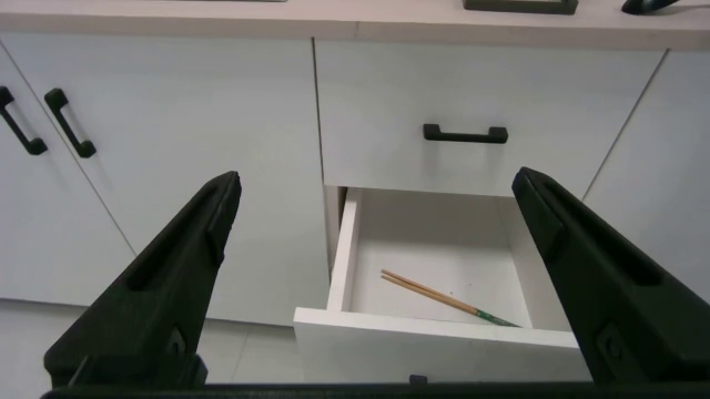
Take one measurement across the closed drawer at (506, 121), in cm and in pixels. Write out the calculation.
Real size: about 37.4 cm
Edges: (321, 115), (621, 125)
Size in pixels = sqrt((621 - 321)^2 + (125 - 115)^2) = 300 px
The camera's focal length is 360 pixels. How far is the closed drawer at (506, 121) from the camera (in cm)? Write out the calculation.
Depth = focal length * real size / size in pixels = 360 * 37.4 / 300 = 44.9 cm
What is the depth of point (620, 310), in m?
0.08
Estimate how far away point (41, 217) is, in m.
0.67
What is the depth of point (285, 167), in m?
0.53
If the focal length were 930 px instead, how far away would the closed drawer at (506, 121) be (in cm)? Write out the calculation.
Depth = focal length * real size / size in pixels = 930 * 37.4 / 300 = 115.9 cm
